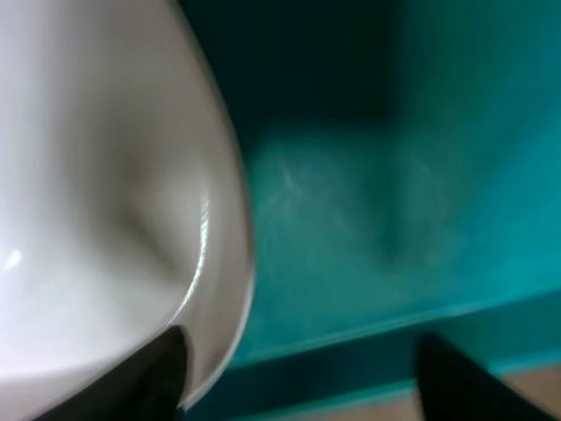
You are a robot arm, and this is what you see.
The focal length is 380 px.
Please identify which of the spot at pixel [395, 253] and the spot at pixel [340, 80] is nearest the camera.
spot at pixel [340, 80]
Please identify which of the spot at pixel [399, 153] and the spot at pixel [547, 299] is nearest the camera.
spot at pixel [399, 153]
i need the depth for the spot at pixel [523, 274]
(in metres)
0.110
